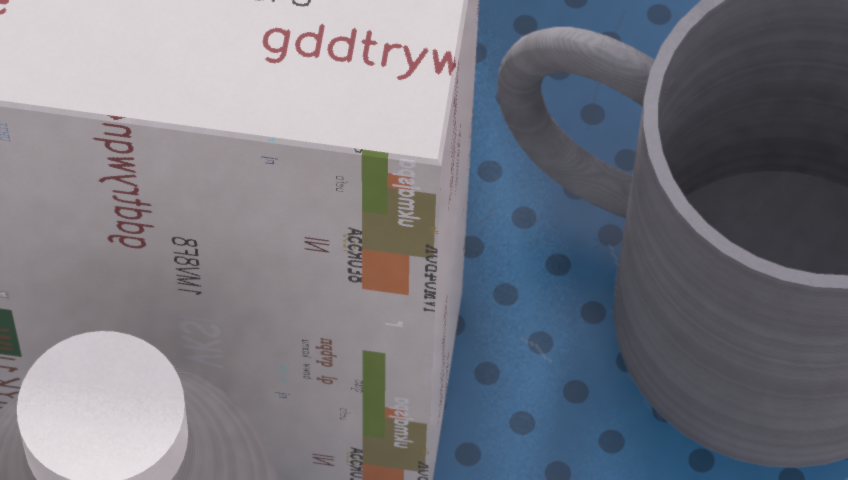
Looking at this photo, what's the depth of the spot at pixel x=120, y=309?
Options: 65.1 centimeters | 97.2 centimeters

65.1 centimeters

Of the two, the spot at pixel x=326, y=243 and the spot at pixel x=569, y=102, which is closest to the camera?
Options: the spot at pixel x=569, y=102 | the spot at pixel x=326, y=243

the spot at pixel x=326, y=243

How far is the mug at x=750, y=179 from where the picture was taken?
Options: 119.8 centimeters | 76.4 centimeters

76.4 centimeters

What's farther from the viewpoint: the spot at pixel x=719, y=118 or the spot at pixel x=109, y=429?
Options: the spot at pixel x=109, y=429 | the spot at pixel x=719, y=118

the spot at pixel x=719, y=118

Please report the distance between the lens and the spot at pixel x=838, y=29.
Options: 147.6 centimeters | 70.7 centimeters

70.7 centimeters

Distance of the spot at pixel x=328, y=374 from the lens?
Options: 35.8 centimeters | 228.4 centimeters | 123.2 centimeters | 66.4 centimeters

66.4 centimeters

